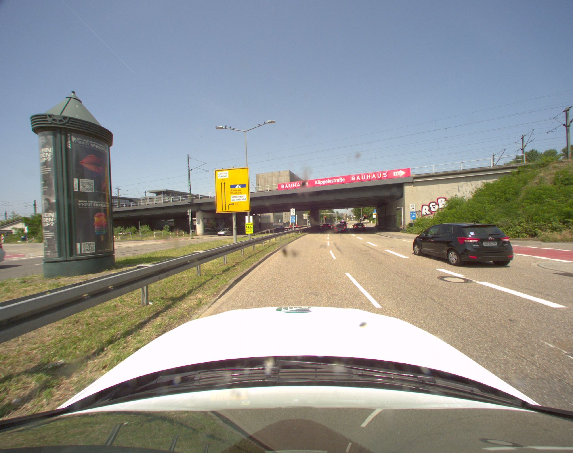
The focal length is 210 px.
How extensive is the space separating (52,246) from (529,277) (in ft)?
43.9

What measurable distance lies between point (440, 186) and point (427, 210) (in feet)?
9.77

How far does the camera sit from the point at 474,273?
674cm

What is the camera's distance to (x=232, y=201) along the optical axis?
1491 centimetres

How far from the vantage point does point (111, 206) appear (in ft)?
23.4

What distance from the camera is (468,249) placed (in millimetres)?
7302

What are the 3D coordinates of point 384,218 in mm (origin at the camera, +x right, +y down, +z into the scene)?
(18940, -1309, 43193)

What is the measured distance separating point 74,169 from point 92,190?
66cm

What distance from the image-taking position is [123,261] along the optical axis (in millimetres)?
8140

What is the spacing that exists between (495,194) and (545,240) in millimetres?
7039

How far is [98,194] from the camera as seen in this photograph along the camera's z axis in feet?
21.1

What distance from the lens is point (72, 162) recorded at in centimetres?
601

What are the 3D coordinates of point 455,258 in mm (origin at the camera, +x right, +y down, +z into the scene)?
(6038, 1218, 7844)

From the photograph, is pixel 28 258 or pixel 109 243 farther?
pixel 28 258

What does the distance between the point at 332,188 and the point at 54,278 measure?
90.1 feet

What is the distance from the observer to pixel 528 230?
1483 cm

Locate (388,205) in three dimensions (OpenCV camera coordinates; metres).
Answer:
(17.58, -3.46, 38.58)

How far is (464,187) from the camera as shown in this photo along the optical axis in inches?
939

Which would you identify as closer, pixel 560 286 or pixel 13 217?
pixel 560 286

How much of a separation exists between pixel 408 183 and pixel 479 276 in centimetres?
2251

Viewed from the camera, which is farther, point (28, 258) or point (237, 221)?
point (237, 221)

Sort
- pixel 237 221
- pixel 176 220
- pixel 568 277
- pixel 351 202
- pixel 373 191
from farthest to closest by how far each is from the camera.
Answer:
1. pixel 176 220
2. pixel 237 221
3. pixel 351 202
4. pixel 373 191
5. pixel 568 277

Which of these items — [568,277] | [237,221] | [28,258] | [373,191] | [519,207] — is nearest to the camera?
[568,277]
